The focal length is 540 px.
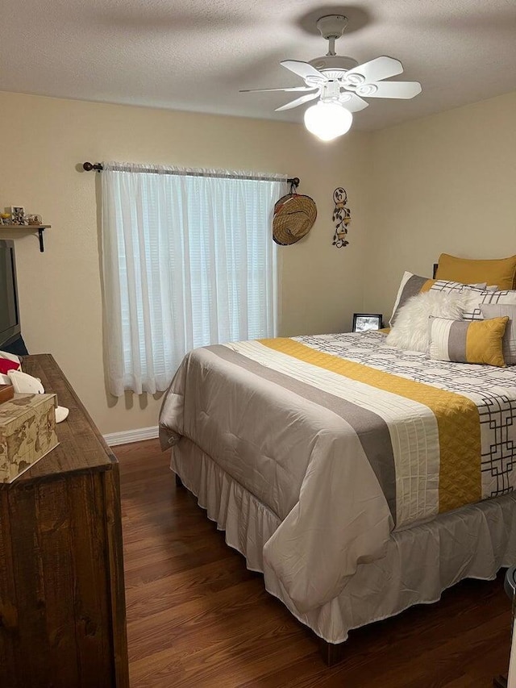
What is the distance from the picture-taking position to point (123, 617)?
4.56ft

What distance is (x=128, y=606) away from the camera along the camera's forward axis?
7.34 ft

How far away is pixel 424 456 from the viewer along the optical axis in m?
2.00

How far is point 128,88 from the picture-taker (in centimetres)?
326

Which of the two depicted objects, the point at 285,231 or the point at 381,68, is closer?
the point at 381,68

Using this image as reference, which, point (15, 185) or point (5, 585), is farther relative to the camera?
point (15, 185)

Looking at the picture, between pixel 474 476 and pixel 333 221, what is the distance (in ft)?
9.78

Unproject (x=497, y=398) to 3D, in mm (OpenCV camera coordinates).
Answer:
(990, 223, 2211)

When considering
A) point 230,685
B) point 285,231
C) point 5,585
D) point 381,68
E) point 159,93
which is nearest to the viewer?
point 5,585

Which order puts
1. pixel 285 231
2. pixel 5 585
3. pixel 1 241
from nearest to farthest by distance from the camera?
pixel 5 585 → pixel 1 241 → pixel 285 231

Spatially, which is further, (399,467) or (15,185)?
(15,185)

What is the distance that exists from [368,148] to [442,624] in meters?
3.84

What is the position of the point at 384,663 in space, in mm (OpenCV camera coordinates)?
(453, 1146, 1922)

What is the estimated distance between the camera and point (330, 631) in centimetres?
188

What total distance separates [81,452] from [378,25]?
7.21 feet

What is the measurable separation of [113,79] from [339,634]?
3.03 m

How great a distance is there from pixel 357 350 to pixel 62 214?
2.15m

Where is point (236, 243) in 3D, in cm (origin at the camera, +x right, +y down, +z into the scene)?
(-17, -78, 416)

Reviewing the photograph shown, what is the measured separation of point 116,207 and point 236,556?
2430 millimetres

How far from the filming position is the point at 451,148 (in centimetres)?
392

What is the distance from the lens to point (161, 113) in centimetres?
379

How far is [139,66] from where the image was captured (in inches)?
113

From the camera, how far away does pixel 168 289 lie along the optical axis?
13.0 feet
